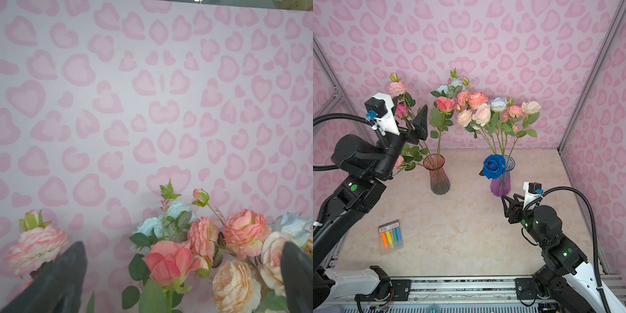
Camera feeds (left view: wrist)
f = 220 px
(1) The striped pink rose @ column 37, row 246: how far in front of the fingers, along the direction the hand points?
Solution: 140mm in the pointing direction.
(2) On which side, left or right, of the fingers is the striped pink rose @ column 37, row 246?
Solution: Left.
